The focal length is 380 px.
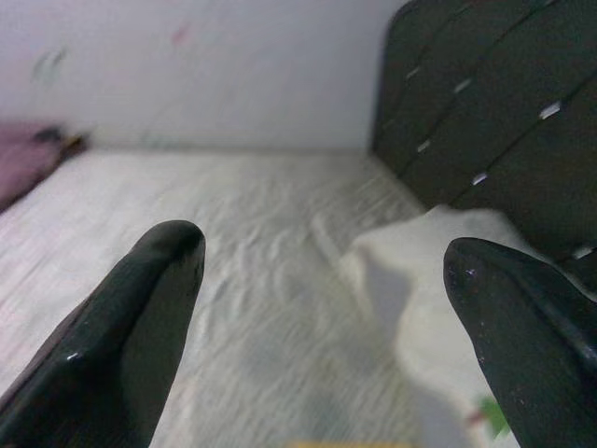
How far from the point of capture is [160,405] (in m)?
0.079

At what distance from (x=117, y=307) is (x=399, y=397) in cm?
57.2

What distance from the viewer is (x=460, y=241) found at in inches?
3.88

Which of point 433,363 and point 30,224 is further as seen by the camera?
point 30,224

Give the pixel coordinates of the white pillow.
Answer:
(438, 281)

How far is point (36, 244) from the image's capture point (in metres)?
0.843

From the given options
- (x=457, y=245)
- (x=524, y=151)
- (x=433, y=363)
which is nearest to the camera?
(x=457, y=245)

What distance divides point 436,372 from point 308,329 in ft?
0.838

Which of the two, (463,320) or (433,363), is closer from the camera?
(463,320)

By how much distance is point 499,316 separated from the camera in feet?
0.256

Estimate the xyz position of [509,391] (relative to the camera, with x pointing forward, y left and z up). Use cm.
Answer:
(7.7, -4.3, -3.4)

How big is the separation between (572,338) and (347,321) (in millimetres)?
643

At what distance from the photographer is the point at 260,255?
85.1 cm

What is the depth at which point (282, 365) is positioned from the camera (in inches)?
23.21

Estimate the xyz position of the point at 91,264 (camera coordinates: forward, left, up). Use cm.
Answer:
(78.8, 42.8, -8.7)

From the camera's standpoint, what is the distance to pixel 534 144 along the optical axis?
0.682 meters

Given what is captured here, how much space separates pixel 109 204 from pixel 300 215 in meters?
0.511

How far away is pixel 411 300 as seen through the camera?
1.773ft
